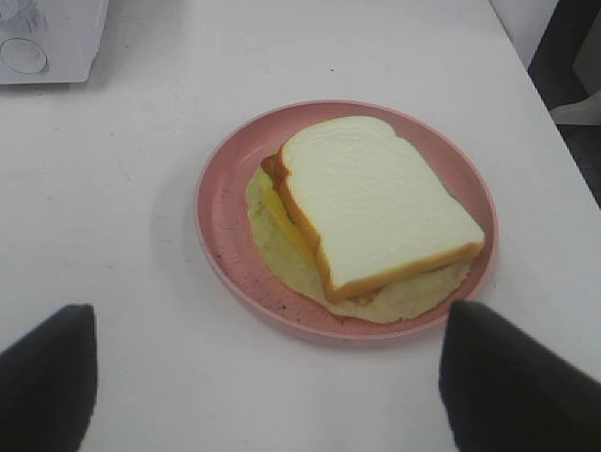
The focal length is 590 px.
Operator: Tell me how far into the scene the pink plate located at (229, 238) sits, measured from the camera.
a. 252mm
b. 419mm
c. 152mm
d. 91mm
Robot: b.
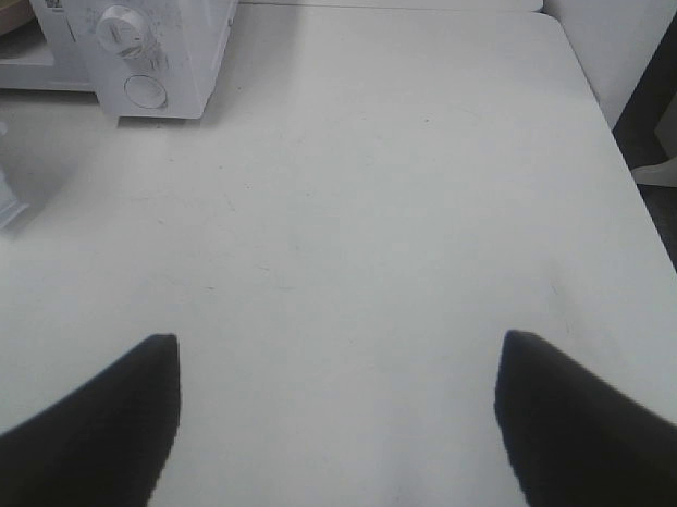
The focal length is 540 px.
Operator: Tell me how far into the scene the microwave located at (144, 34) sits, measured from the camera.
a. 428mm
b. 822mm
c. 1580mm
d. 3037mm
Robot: a.
